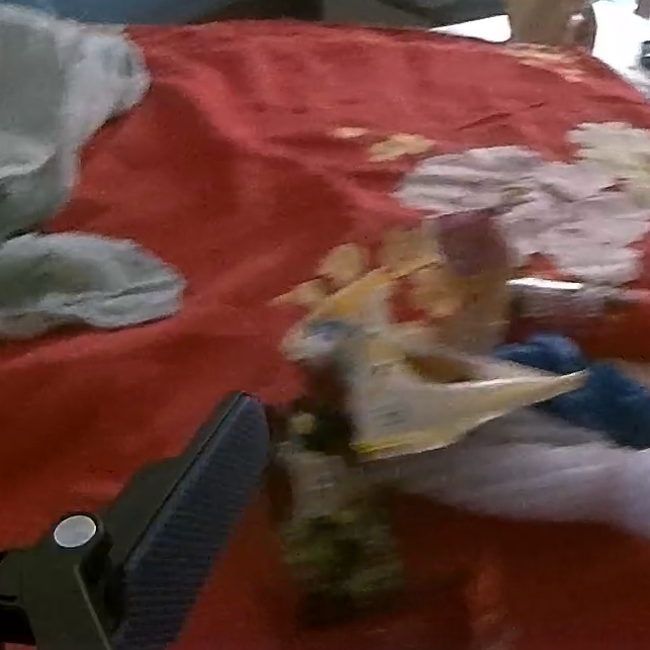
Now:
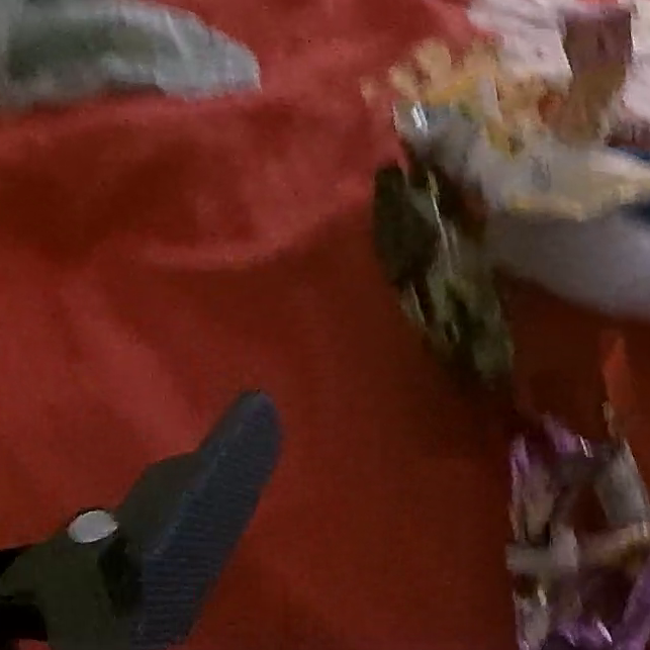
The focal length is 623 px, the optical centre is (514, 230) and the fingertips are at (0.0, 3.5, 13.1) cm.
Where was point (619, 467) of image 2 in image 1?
out of view
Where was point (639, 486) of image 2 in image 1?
out of view
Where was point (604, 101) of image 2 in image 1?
[493, 297]
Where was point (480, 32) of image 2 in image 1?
[405, 215]
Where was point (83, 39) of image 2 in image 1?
[23, 276]
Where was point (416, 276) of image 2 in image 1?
[294, 511]
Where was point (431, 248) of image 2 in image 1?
[307, 482]
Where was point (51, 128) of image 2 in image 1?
[0, 366]
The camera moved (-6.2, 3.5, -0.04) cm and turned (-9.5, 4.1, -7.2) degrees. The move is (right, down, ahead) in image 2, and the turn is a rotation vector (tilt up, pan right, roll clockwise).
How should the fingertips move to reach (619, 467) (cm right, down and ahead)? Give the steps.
Match in image 1: out of view, so can't triangulate
Depth ≈ 15.9 cm
Right of the camera ≈ 2.8 cm
Down from the camera ≈ 6.4 cm
From the fingertips = (right, down, depth) - fingertips = (2.8, 6.4, 15.9) - (0.0, 3.5, 13.1) = (2.8, 2.9, 2.8) cm
Between the fingers? no
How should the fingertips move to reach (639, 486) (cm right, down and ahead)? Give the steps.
Match in image 1: out of view, so can't triangulate
Depth ≈ 15.8 cm
Right of the camera ≈ 3.4 cm
Down from the camera ≈ 7.0 cm
From the fingertips = (right, down, depth) - fingertips = (3.4, 7.0, 15.8) - (0.0, 3.5, 13.1) = (3.4, 3.5, 2.7) cm
Between the fingers? no
